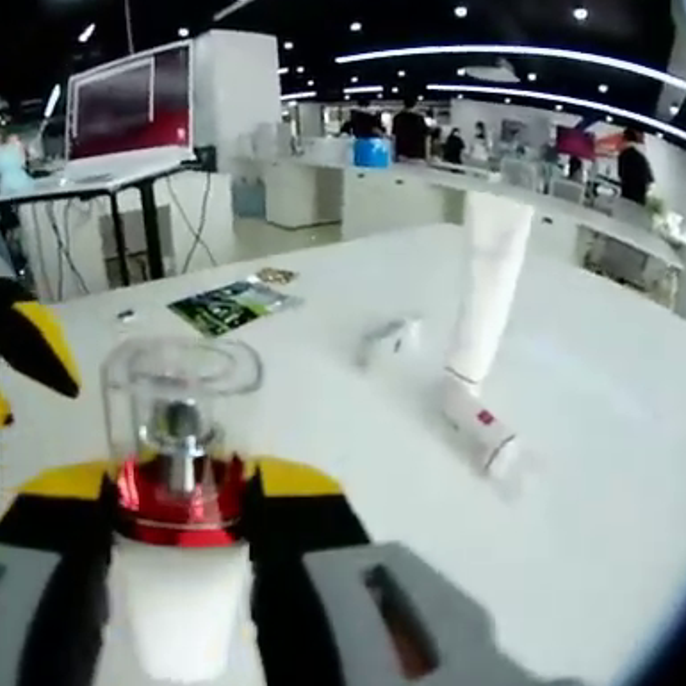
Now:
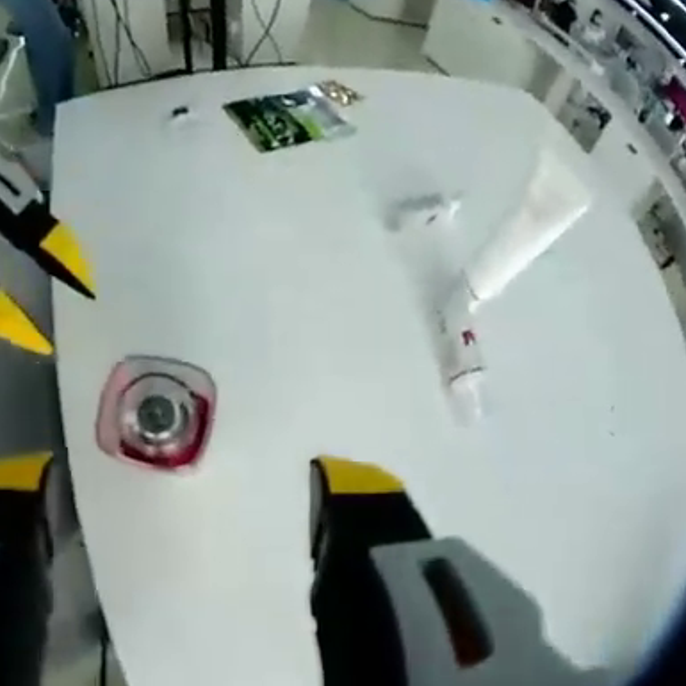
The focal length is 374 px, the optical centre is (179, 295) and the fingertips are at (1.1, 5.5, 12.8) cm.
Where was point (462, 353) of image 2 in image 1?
[485, 435]
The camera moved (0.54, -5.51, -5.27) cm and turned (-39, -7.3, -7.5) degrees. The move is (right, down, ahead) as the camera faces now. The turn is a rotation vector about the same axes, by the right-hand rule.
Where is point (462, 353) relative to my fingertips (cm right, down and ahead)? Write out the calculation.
Match in image 1: (485, 435)
Lens distortion: too large to triangulate
Estimated depth ≈ 25.1 cm
Right of the camera ≈ 24.3 cm
Down from the camera ≈ 5.0 cm
Offset = (right, down, depth) − fingertips = (24.3, 5.0, 25.1) − (1.1, 5.5, 12.8) = (23.2, -0.5, 12.3) cm
Between the fingers? no
